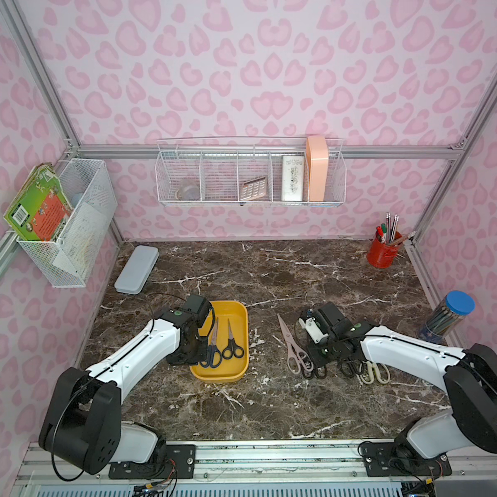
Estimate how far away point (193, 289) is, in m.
1.086
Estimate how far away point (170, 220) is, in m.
1.206
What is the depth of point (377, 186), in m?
1.100
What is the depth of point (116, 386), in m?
0.450
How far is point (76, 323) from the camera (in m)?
0.998
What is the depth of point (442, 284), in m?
1.122
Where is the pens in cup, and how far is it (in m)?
(386, 232), 1.104 m
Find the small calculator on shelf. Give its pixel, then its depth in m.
(255, 188), 0.963 m
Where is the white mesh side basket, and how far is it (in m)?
(90, 187), 0.822 m
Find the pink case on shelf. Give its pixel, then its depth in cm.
(317, 149), 83.1 cm
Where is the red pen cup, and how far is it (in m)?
(379, 254), 1.123 m
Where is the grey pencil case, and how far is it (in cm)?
(134, 274), 110.2 cm
